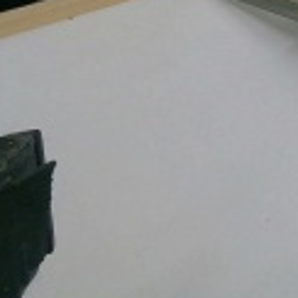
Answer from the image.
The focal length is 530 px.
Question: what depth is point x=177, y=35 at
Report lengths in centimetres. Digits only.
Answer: 37.2

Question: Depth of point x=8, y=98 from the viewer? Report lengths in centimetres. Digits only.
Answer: 34.0

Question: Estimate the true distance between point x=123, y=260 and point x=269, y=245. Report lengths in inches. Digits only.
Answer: 2.4

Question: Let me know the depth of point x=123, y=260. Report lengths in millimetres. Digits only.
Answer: 230

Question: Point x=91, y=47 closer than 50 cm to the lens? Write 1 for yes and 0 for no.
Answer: 1

